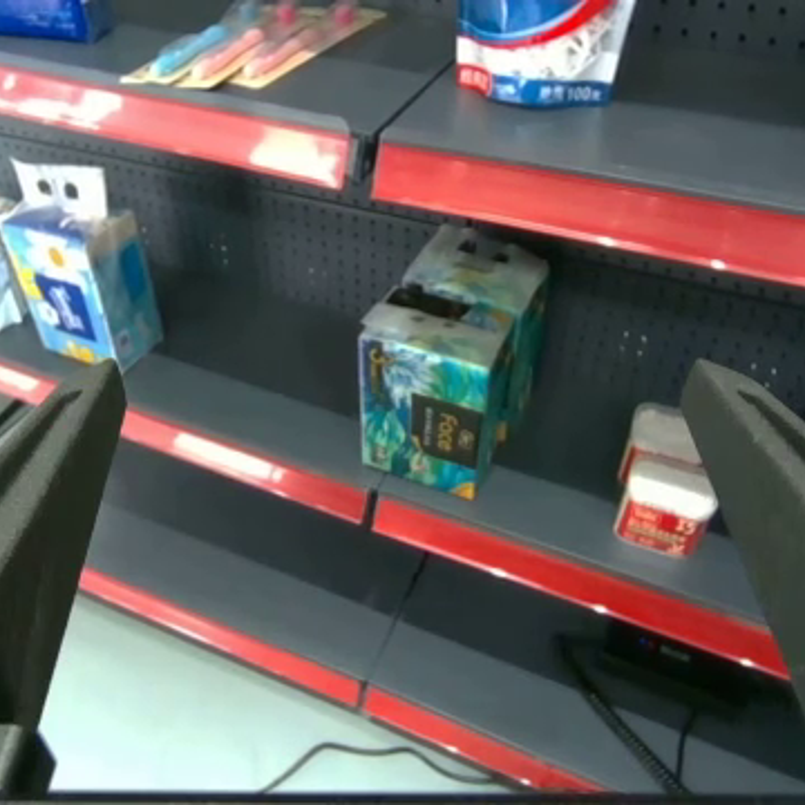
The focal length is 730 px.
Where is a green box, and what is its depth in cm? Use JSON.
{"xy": [448, 370], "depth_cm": 67.6}
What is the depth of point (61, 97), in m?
0.611
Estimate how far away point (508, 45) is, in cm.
53.9
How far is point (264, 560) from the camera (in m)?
1.172
